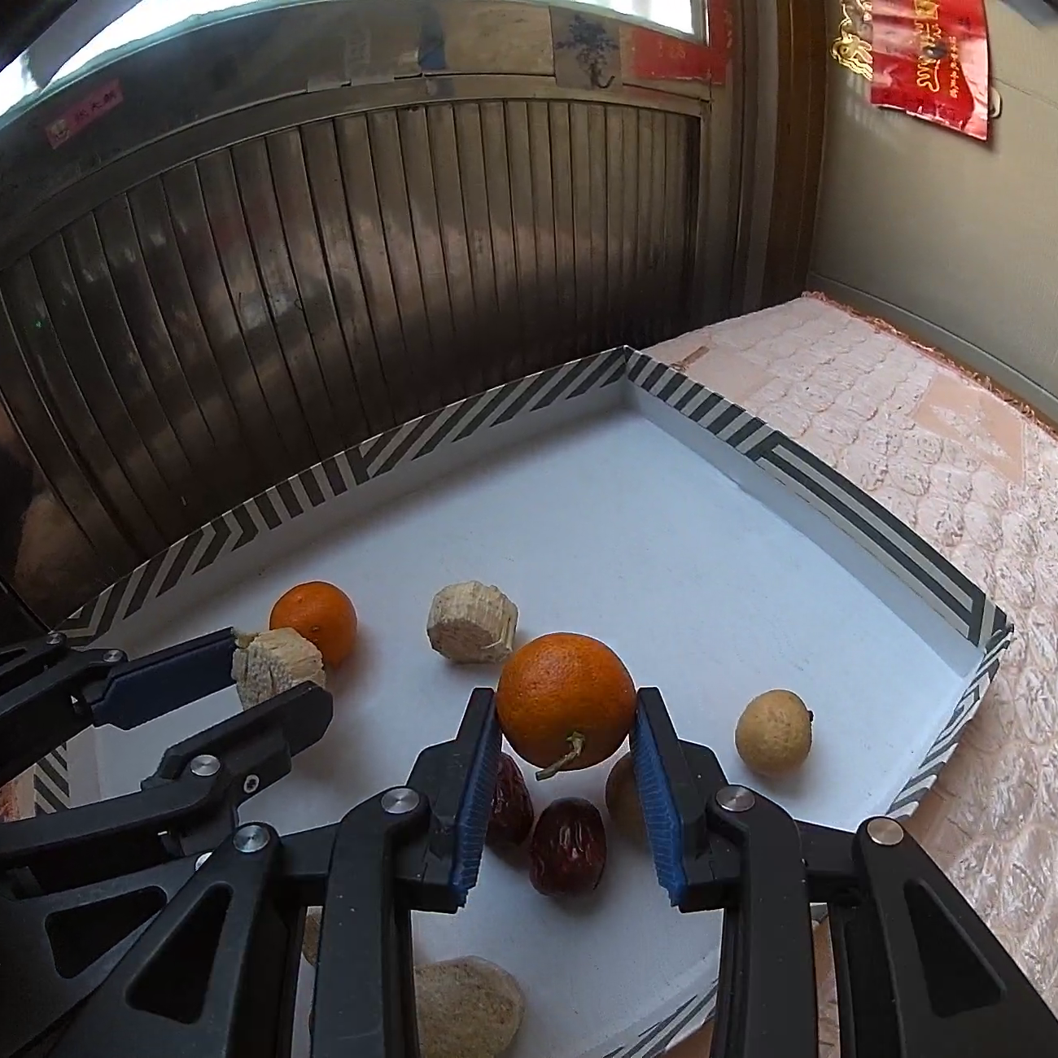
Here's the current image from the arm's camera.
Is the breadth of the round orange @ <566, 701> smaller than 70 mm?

yes

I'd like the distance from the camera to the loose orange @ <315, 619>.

~150 mm

